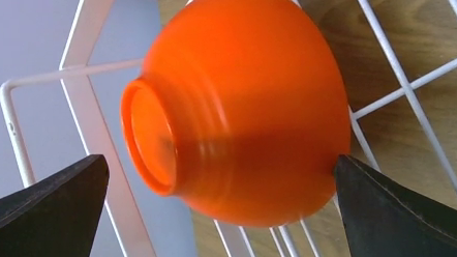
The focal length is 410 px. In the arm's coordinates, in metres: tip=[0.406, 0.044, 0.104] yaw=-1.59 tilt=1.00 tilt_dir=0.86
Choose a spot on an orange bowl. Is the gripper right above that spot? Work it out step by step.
Orange bowl: at (236, 115)
Spot straight below the gripper: (220, 163)
Error right in the picture ≈ 0.010 m
Error up in the picture ≈ 0.021 m
Picture right, in the arm's axes = (cos(yaw), sin(yaw)) = (cos(-1.59), sin(-1.59)) = (-0.019, -1.000)
Picture up, in the arm's axes = (-sin(yaw), cos(yaw)) = (1.000, -0.019)
Move = error right × picture right + error up × picture up = 0.010 × (-0.019, -1.000) + 0.021 × (1.000, -0.019) = (0.021, -0.010) m
Goal = tip + move = (0.406, 0.044) + (0.021, -0.010) = (0.427, 0.034) m
Distance to move = √(0.021² + (-0.010)²) = 0.023 m
Lined up (within 0.02 m)? 0.023 ≥ 0.02, so no
